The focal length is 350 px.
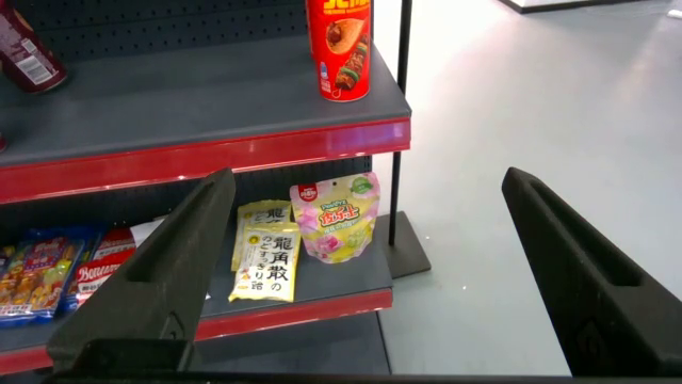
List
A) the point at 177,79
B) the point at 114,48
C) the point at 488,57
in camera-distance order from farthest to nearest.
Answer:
the point at 488,57
the point at 114,48
the point at 177,79

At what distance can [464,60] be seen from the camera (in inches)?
96.14

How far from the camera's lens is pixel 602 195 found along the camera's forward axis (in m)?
1.665

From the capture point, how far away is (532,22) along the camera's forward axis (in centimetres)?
277.5

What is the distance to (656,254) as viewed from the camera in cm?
145.5

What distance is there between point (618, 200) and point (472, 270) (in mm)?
866

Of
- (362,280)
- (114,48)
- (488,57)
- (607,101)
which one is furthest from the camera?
(488,57)

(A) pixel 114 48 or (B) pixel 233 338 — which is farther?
(B) pixel 233 338

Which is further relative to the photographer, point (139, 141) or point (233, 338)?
point (233, 338)

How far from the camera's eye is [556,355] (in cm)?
119.4

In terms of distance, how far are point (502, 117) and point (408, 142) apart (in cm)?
186.1

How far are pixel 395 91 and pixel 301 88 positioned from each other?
0.429 feet

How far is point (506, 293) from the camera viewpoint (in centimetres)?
134.7

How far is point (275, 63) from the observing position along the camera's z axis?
553 millimetres

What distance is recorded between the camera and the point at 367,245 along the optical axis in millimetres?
841

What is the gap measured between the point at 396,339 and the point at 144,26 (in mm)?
1170

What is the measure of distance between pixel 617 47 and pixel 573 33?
0.308 m

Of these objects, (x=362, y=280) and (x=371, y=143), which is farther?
(x=362, y=280)

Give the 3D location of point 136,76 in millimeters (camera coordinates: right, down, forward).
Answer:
(-317, -183, 550)

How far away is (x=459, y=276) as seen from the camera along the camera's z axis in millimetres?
1398

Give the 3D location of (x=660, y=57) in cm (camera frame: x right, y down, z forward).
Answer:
(225.7, -94.7, 243.1)

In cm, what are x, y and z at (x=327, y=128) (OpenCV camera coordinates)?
(-1.2, -7.6, 42.0)

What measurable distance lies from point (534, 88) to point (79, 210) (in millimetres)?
2444
